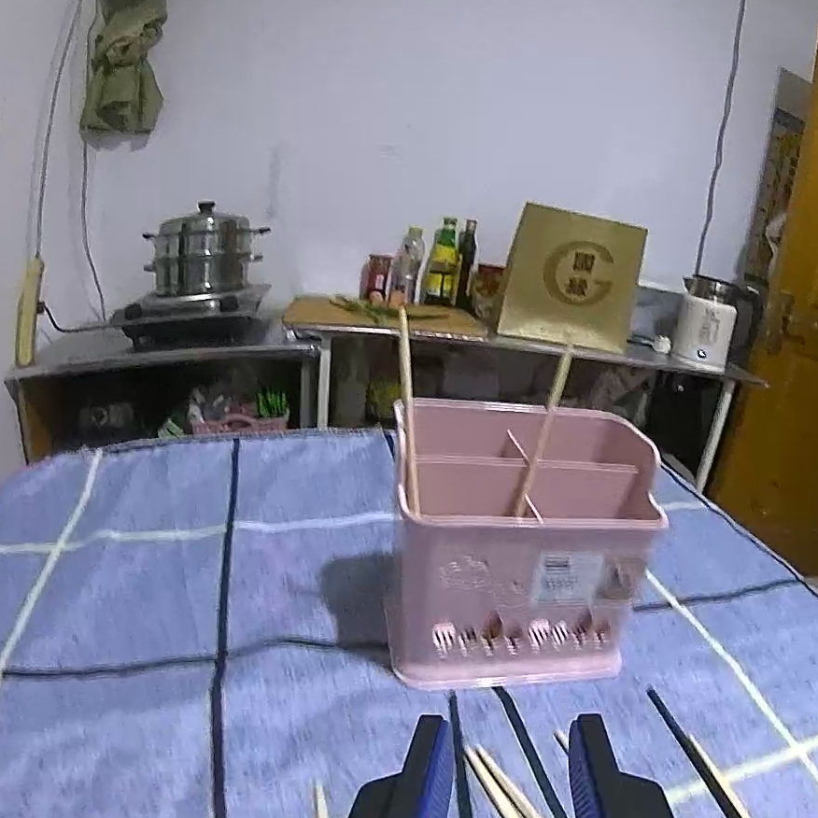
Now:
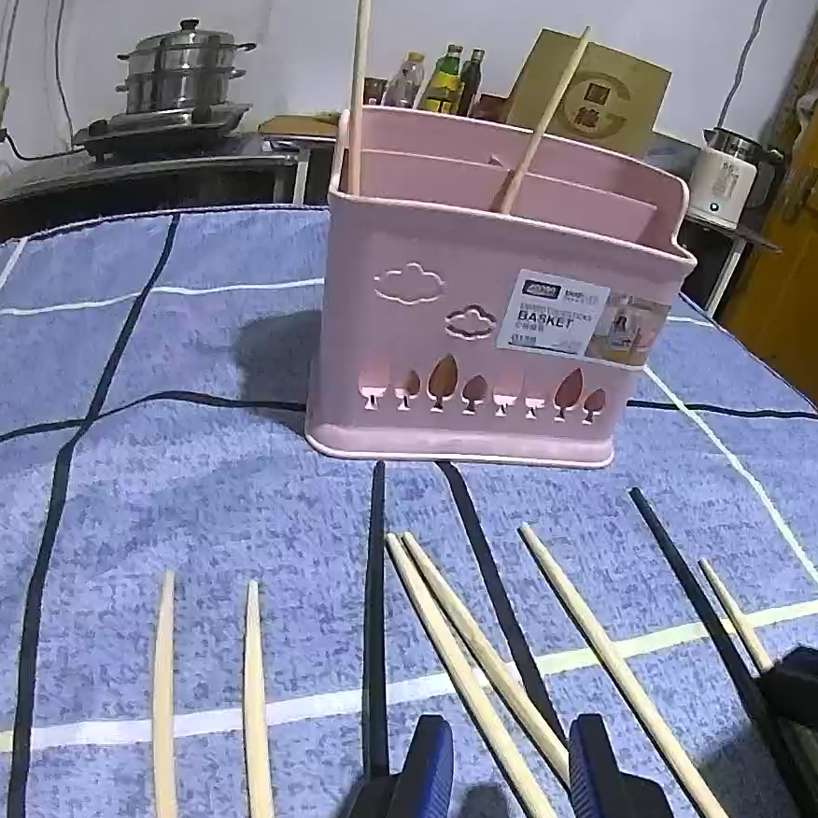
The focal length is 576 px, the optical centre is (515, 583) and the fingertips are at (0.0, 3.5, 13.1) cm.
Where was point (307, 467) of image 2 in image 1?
[400, 699]
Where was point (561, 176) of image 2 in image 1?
[563, 455]
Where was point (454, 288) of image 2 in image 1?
[494, 570]
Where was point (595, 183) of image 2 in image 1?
[589, 455]
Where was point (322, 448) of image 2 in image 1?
[408, 682]
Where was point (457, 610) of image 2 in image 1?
[518, 797]
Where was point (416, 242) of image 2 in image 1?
[465, 543]
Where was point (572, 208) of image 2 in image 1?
[573, 486]
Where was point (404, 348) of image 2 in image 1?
[463, 612]
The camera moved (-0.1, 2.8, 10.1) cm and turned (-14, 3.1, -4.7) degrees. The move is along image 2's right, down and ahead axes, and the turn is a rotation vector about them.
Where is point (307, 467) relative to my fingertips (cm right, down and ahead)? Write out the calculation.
Same point in image 1: (400, 699)
Lens distortion: too large to triangulate
Depth by eye ~ 21.5 cm
Right of the camera ~ -8.3 cm
Down from the camera ~ -4.6 cm
Offset = (right, down, depth) - fingertips = (-8.3, -4.6, 21.5) - (0.0, 3.5, 13.1) = (-8.3, -8.1, 8.4) cm
Between the fingers? no
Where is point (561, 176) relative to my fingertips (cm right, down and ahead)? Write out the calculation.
Same point in image 1: (563, 455)
Lens distortion: too large to triangulate
Depth by eye ~ 23.5 cm
Right of the camera ~ 2.3 cm
Down from the camera ~ -20.5 cm
Offset = (right, down, depth) - fingertips = (2.3, -20.5, 23.5) - (0.0, 3.5, 13.1) = (2.3, -24.0, 10.4) cm
Between the fingers? no
